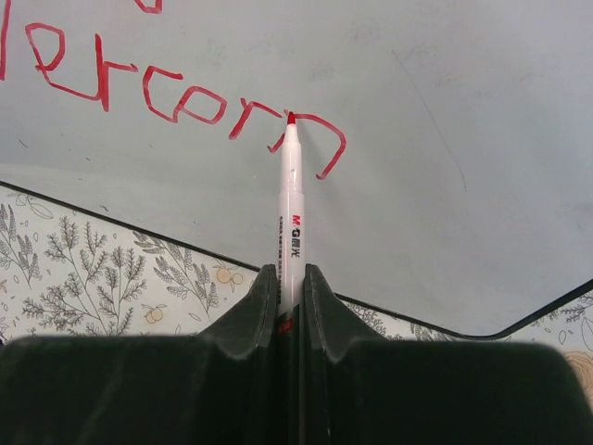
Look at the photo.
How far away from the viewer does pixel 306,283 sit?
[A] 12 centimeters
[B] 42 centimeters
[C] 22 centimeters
[A] 12 centimeters
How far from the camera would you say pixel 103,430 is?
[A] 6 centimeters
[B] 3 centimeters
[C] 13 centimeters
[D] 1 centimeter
[B] 3 centimeters
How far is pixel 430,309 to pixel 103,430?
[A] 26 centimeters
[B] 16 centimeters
[A] 26 centimeters
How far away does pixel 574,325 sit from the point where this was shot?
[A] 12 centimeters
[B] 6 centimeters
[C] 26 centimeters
[C] 26 centimeters
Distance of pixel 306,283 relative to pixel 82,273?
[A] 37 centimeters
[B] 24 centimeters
[B] 24 centimeters
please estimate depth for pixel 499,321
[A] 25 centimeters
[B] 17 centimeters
[A] 25 centimeters
